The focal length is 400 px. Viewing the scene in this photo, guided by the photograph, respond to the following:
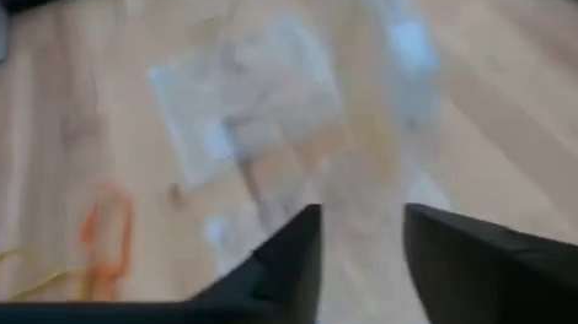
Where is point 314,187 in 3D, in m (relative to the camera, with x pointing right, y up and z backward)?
(0.019, -0.018, -0.288)

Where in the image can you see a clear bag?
(359, 112)

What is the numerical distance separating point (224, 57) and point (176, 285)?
8.95 inches

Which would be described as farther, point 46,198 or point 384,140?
point 46,198

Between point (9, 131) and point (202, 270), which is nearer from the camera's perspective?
point (202, 270)

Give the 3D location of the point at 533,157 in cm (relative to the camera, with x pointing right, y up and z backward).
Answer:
(17.2, 0.3, -26.5)

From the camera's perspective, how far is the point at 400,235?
0.253 meters

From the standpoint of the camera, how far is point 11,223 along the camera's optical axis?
1.060 ft

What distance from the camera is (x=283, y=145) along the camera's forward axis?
0.317 metres

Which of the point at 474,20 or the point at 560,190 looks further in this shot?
the point at 474,20

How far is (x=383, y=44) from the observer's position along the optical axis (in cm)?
36.6

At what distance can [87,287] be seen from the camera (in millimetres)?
277

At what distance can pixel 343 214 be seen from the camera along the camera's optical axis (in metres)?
0.270

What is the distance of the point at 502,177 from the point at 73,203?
31.9 cm

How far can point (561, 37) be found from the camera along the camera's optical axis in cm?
32.9

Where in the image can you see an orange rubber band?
[107,236]

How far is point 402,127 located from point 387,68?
70 millimetres

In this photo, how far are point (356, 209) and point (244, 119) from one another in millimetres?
129

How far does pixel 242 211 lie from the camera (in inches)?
11.33
